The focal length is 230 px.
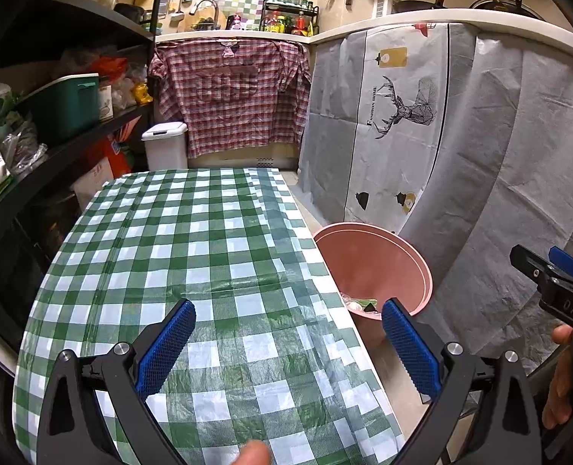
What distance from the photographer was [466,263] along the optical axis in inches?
14.46

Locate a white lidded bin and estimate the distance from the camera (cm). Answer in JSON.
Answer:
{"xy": [166, 144], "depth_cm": 87.2}

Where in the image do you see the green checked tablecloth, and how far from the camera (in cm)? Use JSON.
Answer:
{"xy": [183, 233], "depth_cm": 36.4}

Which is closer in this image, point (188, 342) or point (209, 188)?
point (188, 342)

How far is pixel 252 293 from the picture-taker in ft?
0.926

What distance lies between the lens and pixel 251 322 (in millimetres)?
248

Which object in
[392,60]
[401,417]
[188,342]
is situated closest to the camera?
[188,342]

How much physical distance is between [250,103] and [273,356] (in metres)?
1.179

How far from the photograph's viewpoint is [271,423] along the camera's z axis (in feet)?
0.520

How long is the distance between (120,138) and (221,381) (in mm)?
945

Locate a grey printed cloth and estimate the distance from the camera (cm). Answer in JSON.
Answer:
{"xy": [460, 157], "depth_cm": 33.0}

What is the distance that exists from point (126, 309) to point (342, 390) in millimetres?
266

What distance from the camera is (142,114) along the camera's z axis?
80.7 centimetres

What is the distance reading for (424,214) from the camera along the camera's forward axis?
42.2 cm

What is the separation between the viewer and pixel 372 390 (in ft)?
0.610

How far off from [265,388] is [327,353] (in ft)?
0.247

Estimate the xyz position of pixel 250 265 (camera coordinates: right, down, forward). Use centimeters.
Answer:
(-5.0, 4.6, 32.2)

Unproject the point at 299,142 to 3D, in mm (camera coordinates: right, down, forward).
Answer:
(73, -496, 1213)

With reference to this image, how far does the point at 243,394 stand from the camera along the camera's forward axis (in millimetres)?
181

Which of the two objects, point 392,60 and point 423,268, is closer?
point 423,268
